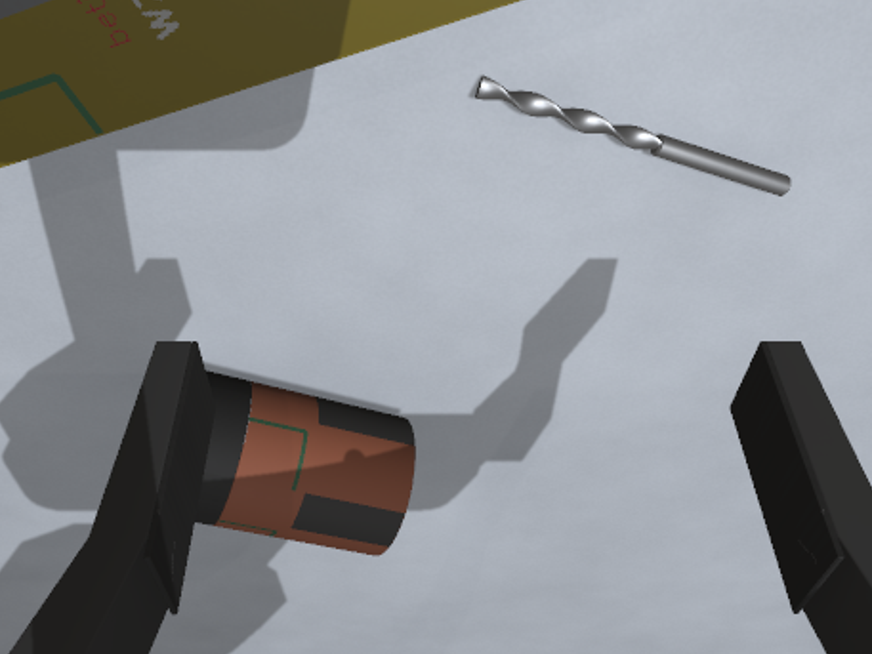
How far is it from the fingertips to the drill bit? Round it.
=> 5 cm
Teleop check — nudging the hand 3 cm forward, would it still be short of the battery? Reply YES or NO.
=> NO
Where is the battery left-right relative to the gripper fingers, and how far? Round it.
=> 3 cm to the left
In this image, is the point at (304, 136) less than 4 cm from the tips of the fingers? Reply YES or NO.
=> NO
